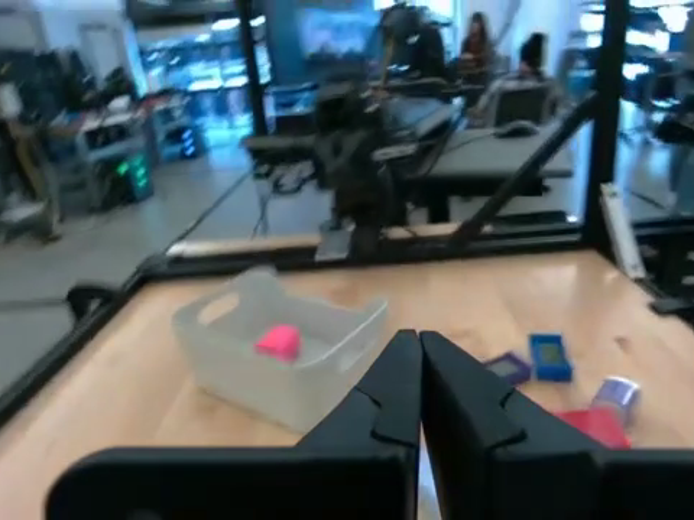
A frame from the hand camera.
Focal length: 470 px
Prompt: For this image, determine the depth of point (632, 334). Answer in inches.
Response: Roughly 20.4 inches.

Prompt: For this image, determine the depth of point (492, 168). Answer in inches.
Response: Roughly 40.4 inches.

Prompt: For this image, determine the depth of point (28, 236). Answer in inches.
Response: Roughly 165.8 inches.

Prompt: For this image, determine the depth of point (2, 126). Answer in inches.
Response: Roughly 165.8 inches.

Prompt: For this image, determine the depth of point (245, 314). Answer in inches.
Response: Roughly 22.8 inches.

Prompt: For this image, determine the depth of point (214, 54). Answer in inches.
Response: Roughly 204.6 inches.

